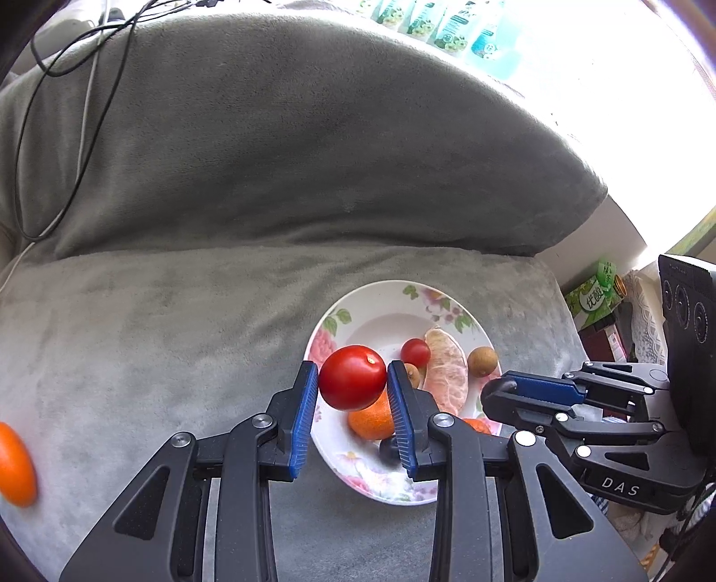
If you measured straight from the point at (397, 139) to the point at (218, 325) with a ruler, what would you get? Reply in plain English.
About 20cm.

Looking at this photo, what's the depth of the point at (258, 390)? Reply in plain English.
About 18cm.

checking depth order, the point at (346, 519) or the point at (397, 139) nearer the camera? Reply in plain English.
the point at (346, 519)

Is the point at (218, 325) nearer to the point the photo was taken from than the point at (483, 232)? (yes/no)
yes

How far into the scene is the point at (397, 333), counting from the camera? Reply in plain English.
Approximately 23cm.

